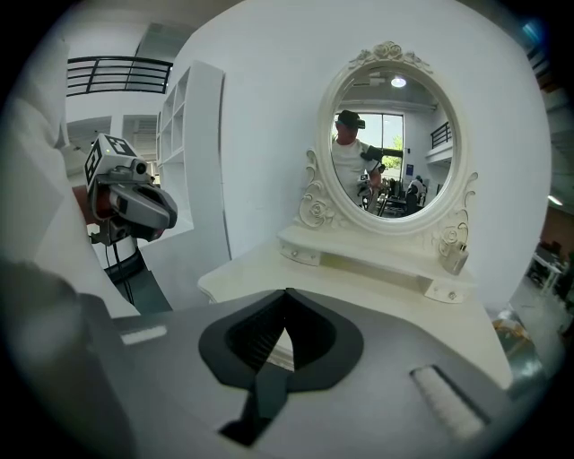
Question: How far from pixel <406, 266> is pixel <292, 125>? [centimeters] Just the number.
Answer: 70

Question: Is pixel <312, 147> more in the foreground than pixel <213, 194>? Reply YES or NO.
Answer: YES.

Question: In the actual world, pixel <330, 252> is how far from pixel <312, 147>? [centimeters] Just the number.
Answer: 39

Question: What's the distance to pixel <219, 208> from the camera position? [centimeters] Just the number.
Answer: 92

